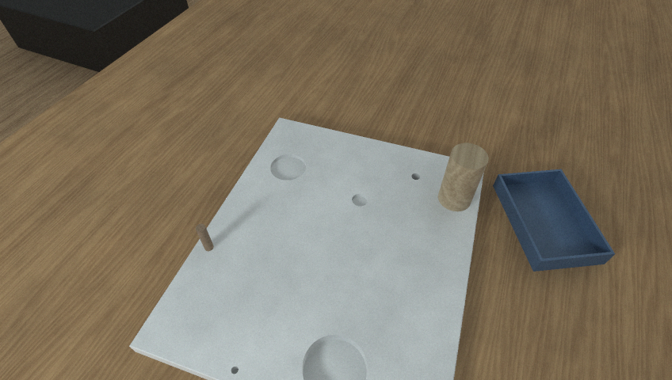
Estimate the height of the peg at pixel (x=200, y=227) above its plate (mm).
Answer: Around 24 mm
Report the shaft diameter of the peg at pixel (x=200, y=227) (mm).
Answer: Around 6 mm
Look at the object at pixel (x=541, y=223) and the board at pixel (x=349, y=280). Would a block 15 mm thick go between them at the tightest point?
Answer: No
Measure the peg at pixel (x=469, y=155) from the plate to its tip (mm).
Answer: Around 46 mm
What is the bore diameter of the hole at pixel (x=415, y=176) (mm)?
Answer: Around 7 mm
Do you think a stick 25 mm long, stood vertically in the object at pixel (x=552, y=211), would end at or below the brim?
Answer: No
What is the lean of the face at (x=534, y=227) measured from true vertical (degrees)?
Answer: Around 90°
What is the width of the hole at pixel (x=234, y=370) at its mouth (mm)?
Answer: Around 4 mm
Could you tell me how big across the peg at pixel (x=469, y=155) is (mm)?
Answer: Around 25 mm
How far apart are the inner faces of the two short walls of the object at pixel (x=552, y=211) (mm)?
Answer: Around 75 mm
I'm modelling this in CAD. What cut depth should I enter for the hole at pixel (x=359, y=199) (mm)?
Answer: Around 3 mm
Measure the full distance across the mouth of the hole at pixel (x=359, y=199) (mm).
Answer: Around 12 mm
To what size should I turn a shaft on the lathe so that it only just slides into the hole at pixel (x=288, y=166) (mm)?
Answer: Around 29 mm
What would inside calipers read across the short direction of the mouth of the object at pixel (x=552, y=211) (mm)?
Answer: Around 48 mm
